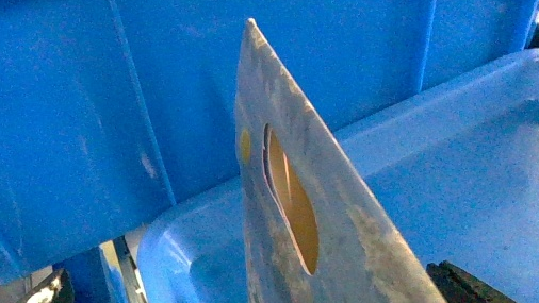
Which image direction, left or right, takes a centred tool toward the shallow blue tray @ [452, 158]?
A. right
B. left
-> A. right
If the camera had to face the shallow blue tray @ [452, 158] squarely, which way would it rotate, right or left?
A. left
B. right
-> B. right
